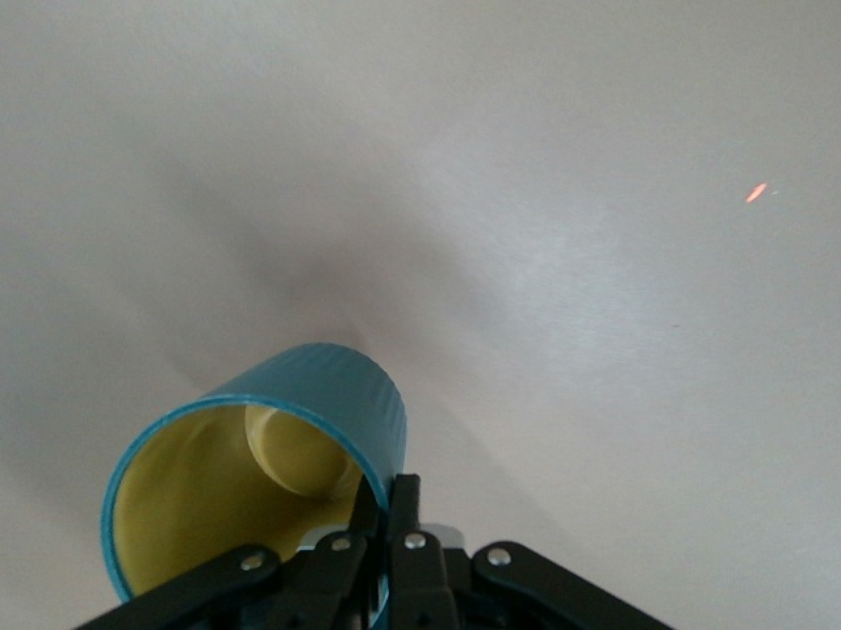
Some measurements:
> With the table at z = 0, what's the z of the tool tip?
about 114 millimetres
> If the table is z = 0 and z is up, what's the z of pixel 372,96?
about 0 millimetres
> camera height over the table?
about 266 millimetres
